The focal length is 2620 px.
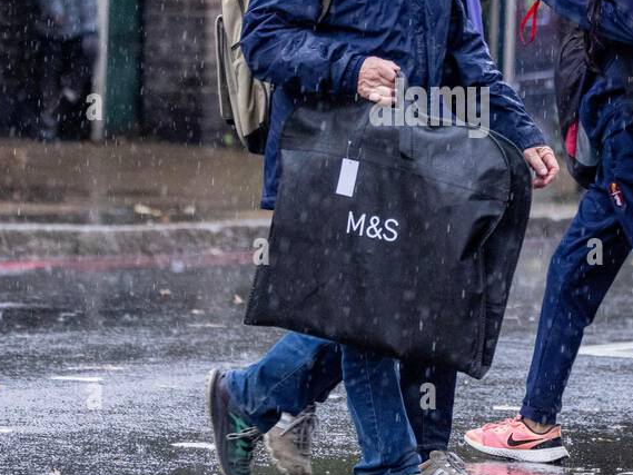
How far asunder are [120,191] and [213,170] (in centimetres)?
144

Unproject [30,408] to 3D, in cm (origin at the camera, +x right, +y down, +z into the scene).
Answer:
(-93, 55, 856)

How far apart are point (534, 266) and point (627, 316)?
2.04m

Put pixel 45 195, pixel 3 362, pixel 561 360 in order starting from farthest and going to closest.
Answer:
1. pixel 45 195
2. pixel 3 362
3. pixel 561 360

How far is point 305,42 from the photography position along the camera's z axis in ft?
21.6

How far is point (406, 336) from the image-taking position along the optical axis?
6.51 metres

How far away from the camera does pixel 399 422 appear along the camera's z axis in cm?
686

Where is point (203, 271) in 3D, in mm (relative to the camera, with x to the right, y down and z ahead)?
(-546, 166, 12663)

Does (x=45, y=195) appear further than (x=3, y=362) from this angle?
Yes

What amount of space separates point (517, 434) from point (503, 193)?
154cm

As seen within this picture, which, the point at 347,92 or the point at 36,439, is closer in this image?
the point at 347,92

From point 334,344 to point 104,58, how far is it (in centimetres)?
1087

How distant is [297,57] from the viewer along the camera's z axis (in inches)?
257

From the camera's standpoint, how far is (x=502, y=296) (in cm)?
672

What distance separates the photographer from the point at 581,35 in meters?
7.70

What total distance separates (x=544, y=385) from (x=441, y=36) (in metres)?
1.44

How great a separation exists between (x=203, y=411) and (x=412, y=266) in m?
2.26

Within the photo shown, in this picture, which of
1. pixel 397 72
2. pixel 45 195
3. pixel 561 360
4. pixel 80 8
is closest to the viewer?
pixel 397 72

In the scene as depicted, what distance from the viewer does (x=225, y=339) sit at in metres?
10.4

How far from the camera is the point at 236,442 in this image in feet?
23.3

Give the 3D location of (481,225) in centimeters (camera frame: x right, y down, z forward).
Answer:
(41, -3, 651)

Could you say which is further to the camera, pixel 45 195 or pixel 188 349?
pixel 45 195

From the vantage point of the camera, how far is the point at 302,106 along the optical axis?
6.66 m
